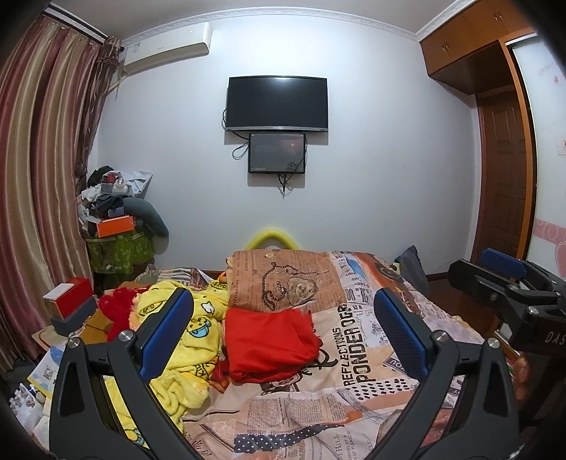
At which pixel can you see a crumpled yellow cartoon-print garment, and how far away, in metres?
[188, 340], 0.433 metres

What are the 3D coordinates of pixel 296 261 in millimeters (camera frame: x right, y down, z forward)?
(53, 139, 893)

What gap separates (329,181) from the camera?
155.2 cm

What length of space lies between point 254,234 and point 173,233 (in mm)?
668

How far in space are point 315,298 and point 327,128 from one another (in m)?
1.19

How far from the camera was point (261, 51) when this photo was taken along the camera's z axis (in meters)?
1.29

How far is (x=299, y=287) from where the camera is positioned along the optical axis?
2.504ft

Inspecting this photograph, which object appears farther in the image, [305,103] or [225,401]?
[305,103]

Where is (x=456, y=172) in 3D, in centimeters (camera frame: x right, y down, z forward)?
(166.8, -53.7, 155.6)

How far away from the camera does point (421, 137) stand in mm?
1483

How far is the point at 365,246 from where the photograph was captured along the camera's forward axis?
1681 mm

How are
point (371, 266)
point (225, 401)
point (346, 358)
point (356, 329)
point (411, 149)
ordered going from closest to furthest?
point (225, 401) < point (346, 358) < point (356, 329) < point (371, 266) < point (411, 149)

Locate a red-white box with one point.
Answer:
[67, 297]

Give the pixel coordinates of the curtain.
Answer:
(39, 177)

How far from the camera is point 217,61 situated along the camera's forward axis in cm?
129.0

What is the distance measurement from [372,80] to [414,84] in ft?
1.52

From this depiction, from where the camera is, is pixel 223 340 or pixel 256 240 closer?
pixel 223 340

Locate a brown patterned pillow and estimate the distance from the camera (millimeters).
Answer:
[287,283], 753 millimeters

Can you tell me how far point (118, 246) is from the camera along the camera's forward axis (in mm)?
1131

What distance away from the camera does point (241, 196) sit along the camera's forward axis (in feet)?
5.11

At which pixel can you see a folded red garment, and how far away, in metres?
[269,343], 0.469 metres

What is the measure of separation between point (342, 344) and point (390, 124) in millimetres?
1660
